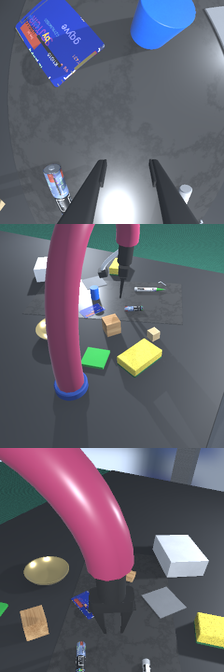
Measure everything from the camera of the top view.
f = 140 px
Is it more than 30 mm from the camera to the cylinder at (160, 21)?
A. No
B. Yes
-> B.
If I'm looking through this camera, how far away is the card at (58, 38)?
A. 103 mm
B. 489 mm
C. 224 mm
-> A.
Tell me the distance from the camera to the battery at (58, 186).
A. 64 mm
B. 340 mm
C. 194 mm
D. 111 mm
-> D.
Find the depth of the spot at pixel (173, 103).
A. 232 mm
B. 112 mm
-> B.
